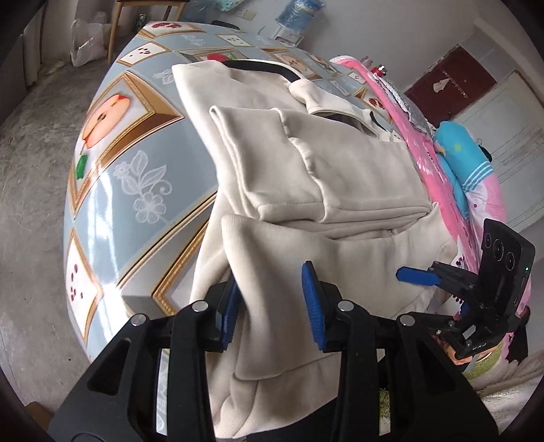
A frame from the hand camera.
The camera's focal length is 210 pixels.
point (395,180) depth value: 31 centimeters.
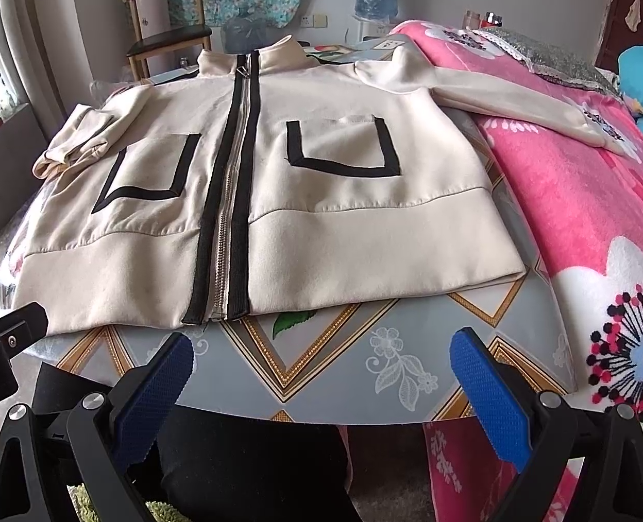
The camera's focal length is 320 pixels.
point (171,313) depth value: 21 centimeters.
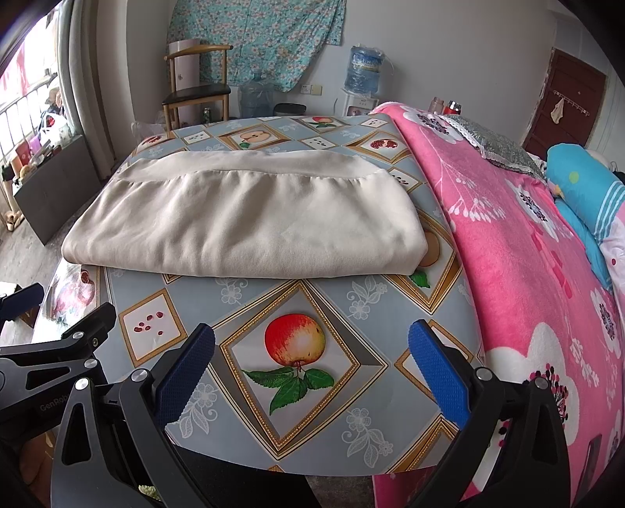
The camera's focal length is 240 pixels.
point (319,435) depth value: 16 centimeters.
